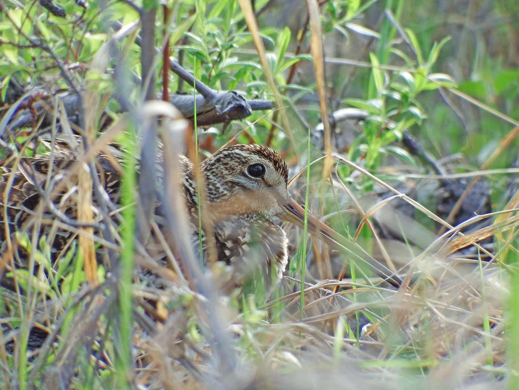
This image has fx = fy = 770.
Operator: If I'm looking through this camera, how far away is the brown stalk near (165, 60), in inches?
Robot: 12.1 in
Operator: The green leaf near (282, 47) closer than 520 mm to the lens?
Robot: Yes
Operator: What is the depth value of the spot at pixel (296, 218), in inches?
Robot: 14.9 in
